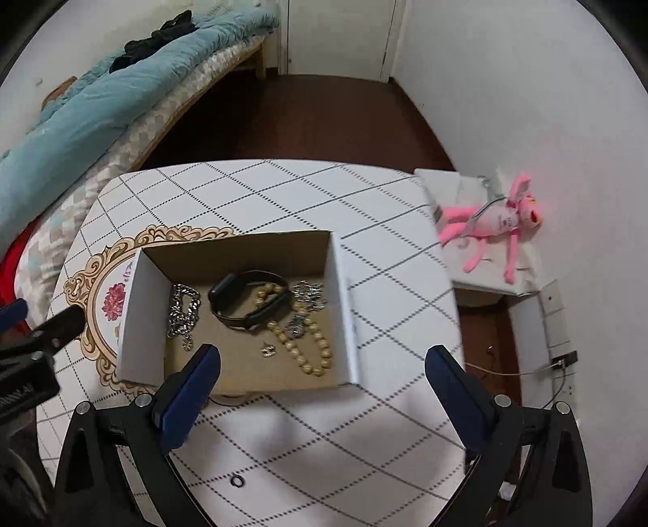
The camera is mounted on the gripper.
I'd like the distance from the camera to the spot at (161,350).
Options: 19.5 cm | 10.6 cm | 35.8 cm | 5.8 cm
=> 19.5 cm
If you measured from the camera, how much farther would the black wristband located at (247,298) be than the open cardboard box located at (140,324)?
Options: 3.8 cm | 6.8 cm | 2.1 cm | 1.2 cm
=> 6.8 cm
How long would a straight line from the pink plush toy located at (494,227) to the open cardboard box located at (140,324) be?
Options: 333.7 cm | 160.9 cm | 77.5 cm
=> 77.5 cm
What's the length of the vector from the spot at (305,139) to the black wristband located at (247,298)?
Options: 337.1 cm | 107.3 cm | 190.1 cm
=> 107.3 cm
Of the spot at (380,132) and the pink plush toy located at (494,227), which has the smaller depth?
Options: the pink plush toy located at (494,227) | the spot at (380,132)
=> the pink plush toy located at (494,227)
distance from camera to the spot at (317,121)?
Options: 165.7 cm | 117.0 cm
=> 117.0 cm
